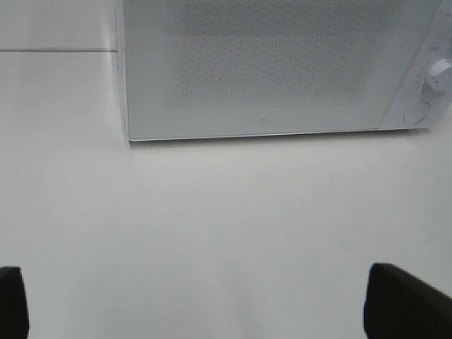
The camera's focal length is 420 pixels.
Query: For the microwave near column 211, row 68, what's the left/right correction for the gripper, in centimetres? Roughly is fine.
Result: Right: 2 centimetres.
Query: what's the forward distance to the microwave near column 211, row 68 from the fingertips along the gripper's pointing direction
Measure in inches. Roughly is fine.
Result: 14 inches.
